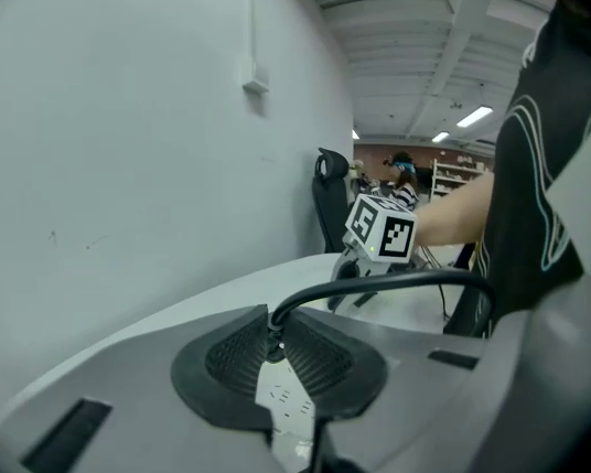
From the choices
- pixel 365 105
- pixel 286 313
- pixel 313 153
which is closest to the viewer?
pixel 286 313

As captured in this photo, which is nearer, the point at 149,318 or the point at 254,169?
the point at 149,318

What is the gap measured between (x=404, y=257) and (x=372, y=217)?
0.234 ft

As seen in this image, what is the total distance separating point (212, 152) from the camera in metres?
0.347

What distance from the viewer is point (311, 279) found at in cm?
46.1

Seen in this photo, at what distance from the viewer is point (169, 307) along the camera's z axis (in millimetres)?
316

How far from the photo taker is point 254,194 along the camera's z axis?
0.516 metres

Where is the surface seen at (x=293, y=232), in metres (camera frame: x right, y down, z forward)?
(-0.008, -0.021, 0.813)

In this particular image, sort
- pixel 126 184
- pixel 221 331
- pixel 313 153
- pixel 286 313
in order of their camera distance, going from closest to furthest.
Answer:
pixel 221 331 → pixel 286 313 → pixel 126 184 → pixel 313 153

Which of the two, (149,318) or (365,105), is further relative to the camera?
(365,105)

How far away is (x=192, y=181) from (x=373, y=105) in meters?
3.589

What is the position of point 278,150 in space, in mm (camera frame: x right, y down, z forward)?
(-60, -326, 578)

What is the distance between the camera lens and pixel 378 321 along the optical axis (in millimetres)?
322

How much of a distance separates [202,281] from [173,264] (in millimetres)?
103

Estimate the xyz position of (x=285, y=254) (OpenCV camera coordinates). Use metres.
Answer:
(-0.048, 0.083, 0.775)

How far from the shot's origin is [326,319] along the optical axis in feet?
0.287

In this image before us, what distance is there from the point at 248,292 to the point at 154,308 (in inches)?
9.11

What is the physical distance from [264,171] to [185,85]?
345 millimetres

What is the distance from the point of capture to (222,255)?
45.0 cm

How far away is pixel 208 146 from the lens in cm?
33.5

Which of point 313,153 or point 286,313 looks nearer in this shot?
point 286,313

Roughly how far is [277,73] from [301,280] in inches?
29.38

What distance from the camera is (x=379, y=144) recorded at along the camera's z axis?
3804 millimetres
